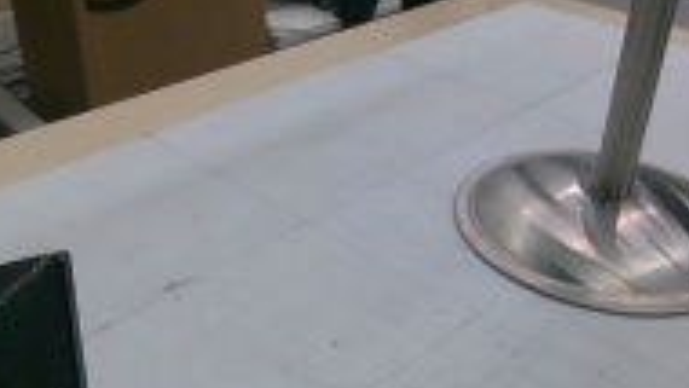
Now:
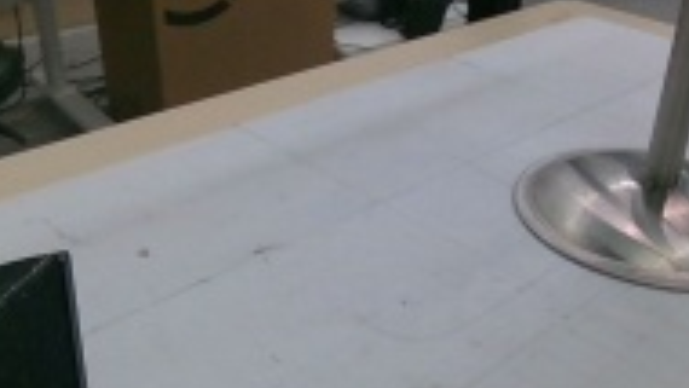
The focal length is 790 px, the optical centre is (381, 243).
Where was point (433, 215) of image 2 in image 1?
[367, 236]
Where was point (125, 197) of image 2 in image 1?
[16, 226]
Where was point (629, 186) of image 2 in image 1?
[576, 195]
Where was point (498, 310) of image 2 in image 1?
[441, 348]
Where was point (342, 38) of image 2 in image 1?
[275, 20]
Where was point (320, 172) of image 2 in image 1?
[242, 188]
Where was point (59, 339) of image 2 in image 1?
on the gripper
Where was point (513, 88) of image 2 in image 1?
[450, 84]
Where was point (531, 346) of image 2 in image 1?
out of view
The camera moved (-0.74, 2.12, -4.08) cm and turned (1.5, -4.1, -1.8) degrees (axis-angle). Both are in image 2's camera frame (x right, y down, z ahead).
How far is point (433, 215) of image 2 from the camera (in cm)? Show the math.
Match in image 1: (367, 236)
Lens distortion: small
Without the rotation = (367, 236) rotated by (-1.5, 4.1, 1.8) degrees = (423, 257)
Disparity in y = 257 - 215 = 42 px
Pixels from centre = 257 - 243 = 14 px
Depth = (focal length · move down - pixels from centre · move ahead) / disparity = (790 · 2.12 - 14 · (-4.08)) / 42 = (1674.8 - (-57.12)) / 42 = 1731.92 / 42 = 41.2 cm
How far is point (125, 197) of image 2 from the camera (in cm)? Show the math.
Match in image 1: (16, 226)
Lens distortion: small
Without the rotation = (16, 226) rotated by (-1.5, 4.1, 1.8) degrees = (83, 237)
Disparity in x = 83 - 125 = -42 px
Pixels from centre = 83 - 381 = -298 px
Depth = (focal length · move right - pixels from centre · move ahead) / disparity = (790 · (-0.74) - (-298) · (-4.08)) / (-42) = (-584.6 - 1215.84) / (-42) = -1800.44 / (-42) = 42.9 cm
